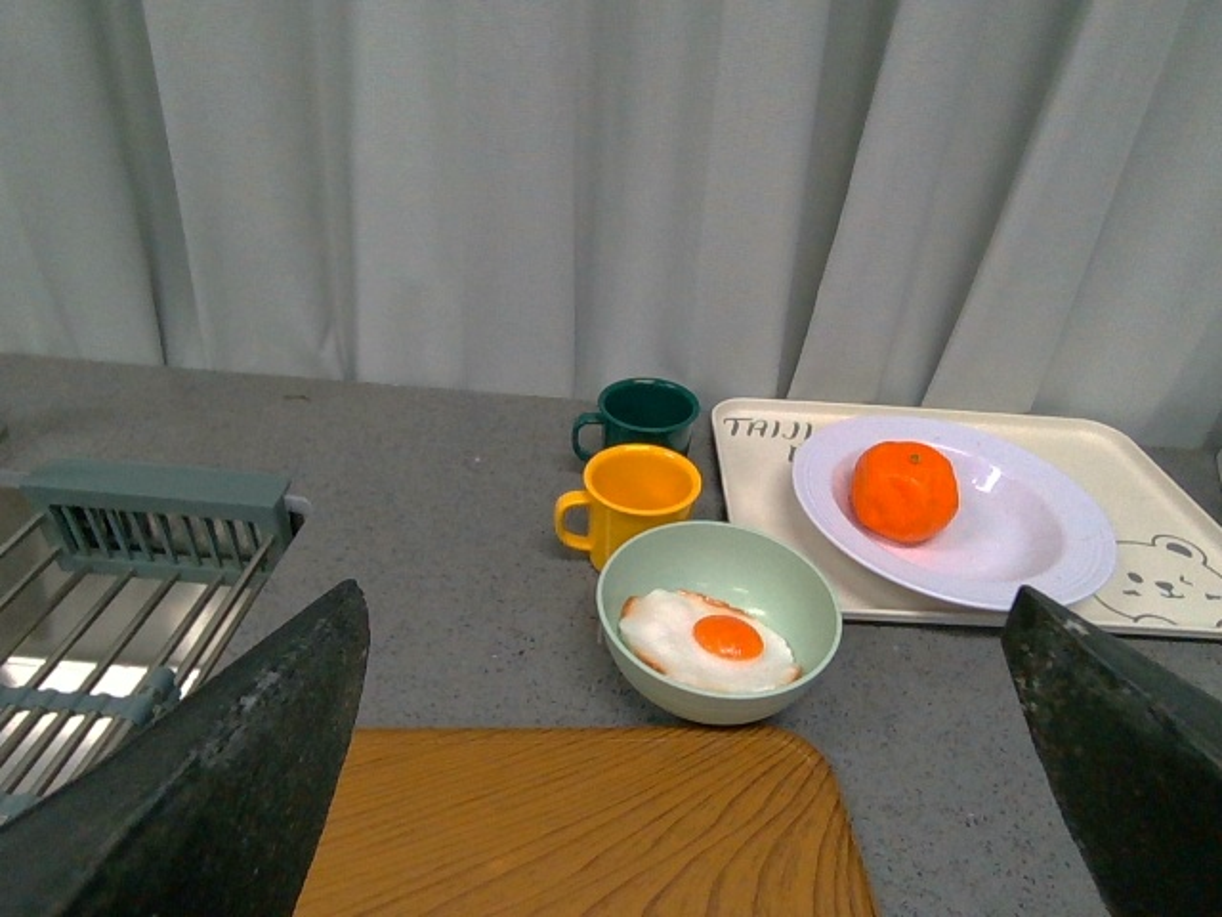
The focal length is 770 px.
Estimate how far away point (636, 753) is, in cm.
38.6
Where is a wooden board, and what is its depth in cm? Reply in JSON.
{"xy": [669, 820], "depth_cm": 35.6}
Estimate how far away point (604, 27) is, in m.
0.55
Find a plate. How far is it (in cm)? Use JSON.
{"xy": [1028, 526], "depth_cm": 58.4}
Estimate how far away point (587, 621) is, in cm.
48.0
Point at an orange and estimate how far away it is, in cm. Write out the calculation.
Position in the image: (905, 488)
Edge pixels: (850, 492), (957, 492)
Apparent size = 957 - 850 = 107 px
Physical size ~ 7.2 cm
Depth = focal length * physical size / apparent size = 770 * 7.2 / 107 = 51.8 cm
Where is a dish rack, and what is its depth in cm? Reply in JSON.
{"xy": [138, 564], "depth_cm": 59.2}
